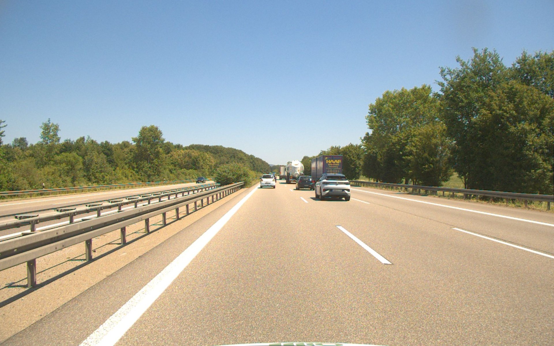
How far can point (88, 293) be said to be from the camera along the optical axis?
19.1 ft

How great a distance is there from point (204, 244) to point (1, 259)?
555 cm

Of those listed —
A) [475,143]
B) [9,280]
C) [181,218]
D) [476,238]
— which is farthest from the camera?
[475,143]

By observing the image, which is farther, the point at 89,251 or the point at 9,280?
the point at 89,251

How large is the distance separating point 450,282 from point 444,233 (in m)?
6.11

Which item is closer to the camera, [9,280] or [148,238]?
[9,280]

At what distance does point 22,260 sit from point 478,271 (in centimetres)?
662

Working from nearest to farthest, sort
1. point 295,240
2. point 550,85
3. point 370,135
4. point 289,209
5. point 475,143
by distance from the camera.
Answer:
1. point 295,240
2. point 289,209
3. point 550,85
4. point 475,143
5. point 370,135

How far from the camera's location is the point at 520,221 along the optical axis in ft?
53.0

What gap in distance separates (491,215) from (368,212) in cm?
488

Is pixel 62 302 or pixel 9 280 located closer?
pixel 62 302

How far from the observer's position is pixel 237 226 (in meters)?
13.6

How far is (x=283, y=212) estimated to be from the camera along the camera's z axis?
62.2 ft

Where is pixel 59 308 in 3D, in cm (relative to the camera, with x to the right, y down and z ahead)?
(-253, 150, 529)

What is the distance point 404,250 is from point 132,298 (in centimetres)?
577

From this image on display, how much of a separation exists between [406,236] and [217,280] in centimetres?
662

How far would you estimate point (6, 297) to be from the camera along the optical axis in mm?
5951

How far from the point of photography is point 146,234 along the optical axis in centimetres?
1194

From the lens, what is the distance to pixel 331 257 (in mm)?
8746

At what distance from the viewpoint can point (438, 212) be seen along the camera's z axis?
1974cm

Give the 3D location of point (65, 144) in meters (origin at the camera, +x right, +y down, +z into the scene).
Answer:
(-27.88, -3.17, 60.08)

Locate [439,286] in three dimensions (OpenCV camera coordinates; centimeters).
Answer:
(220, 155, 652)

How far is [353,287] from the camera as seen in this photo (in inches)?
254
